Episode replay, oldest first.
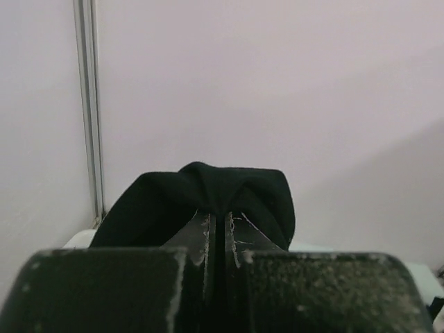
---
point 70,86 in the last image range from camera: 58.8 centimeters
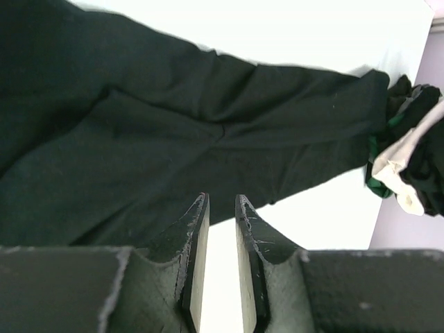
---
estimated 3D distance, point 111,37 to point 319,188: 44.9 centimeters
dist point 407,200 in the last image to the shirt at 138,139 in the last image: 62.1 centimeters
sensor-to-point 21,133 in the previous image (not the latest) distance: 47.3 centimeters
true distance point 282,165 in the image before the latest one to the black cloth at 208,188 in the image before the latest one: 65.3 centimeters
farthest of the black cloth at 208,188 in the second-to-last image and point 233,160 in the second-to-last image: point 233,160 in the second-to-last image
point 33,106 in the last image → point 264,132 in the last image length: 25.4 centimeters
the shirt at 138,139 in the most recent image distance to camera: 24.5 centimeters
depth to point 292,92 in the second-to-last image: 64.5 centimeters
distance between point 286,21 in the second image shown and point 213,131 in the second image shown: 19.2 centimeters
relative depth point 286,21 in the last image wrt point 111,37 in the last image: 15.0 centimeters
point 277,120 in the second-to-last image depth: 68.4 centimeters
